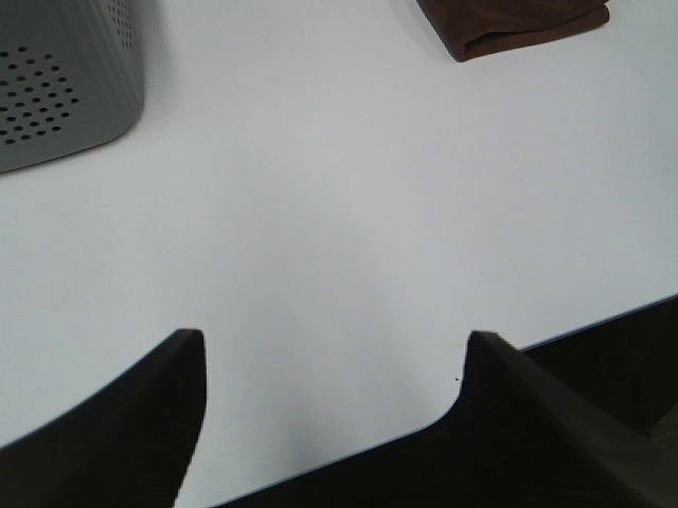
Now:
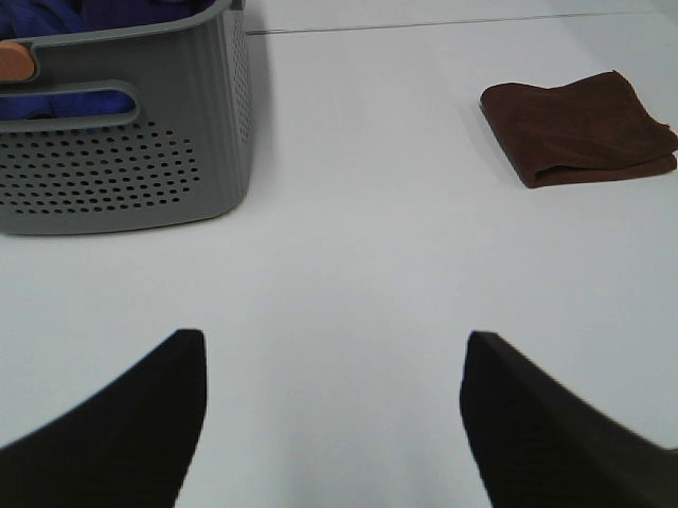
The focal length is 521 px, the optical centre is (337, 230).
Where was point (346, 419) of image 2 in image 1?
[293, 344]
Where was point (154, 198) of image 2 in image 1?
[28, 130]
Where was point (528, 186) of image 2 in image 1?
[458, 60]
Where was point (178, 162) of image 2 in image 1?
[45, 84]
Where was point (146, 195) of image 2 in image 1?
[18, 128]
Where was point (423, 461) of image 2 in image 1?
[374, 373]
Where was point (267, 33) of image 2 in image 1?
out of view
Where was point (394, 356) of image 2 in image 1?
[334, 270]
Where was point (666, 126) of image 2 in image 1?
out of view
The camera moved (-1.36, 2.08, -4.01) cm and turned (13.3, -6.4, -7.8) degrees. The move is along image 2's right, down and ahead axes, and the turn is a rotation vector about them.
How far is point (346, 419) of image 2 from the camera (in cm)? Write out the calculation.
Same point in image 1: (293, 344)
Lens distortion: small
Without the rotation = (293, 344) rotated by (-13.3, 6.4, 7.8) degrees = (325, 475)
Parallax in y = 475 − 419 = 56 px
Pixels from centre = 475 − 230 = 245 px
Depth = (focal length × move down − pixels from centre × move ahead) / parallax = (521 × 2.08 − 245 × (-4.01)) / 56 = (1083.68 − (-982.45)) / 56 = 2066.13 / 56 = 36.9 cm
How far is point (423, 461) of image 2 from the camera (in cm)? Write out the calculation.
Same point in image 1: (374, 373)
Lens distortion: small
Without the rotation = (374, 373) rotated by (-13.3, 6.4, 7.8) degrees = (409, 526)
Parallax in y = 526 − 461 = 65 px
Pixels from centre = 526 − 230 = 296 px
Depth = (focal length × move down − pixels from centre × move ahead) / parallax = (521 × 2.08 − 296 × (-4.01)) / 65 = (1083.68 − (-1186.96)) / 65 = 2270.64 / 65 = 34.9 cm
